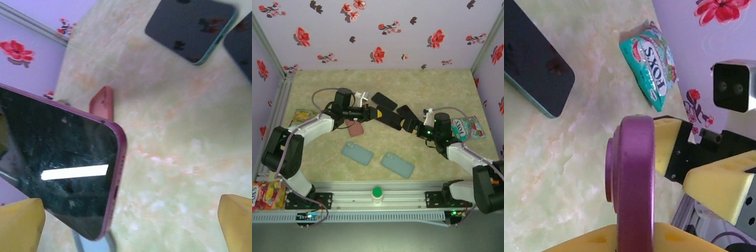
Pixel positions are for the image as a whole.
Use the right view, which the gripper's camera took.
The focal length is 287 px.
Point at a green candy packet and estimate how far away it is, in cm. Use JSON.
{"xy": [652, 73], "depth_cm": 48.8}
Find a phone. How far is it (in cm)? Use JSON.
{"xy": [635, 197], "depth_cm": 5.9}
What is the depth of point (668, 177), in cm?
28.9
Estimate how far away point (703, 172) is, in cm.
17.8
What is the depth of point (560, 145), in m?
0.309
